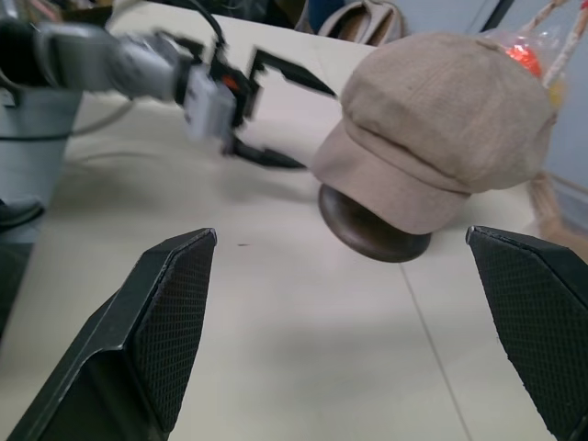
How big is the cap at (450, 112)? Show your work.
True span ≈ 18.2 cm
Edge pixels: (385, 220), (493, 42)
Span in the image = √((493 - 385)² + (220 - 42)²) = 208 px
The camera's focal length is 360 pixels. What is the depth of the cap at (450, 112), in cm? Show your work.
Distance from the camera = focal length · true span / span in the image = 360 · 18.2 / 208 = 31.5 cm
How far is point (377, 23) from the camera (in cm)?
121.6
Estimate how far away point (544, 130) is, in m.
0.330
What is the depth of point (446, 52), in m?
0.304
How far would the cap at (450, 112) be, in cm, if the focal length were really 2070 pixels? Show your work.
Distance from the camera = focal length · true span / span in the image = 2070 · 18.2 / 208 = 181.1 cm
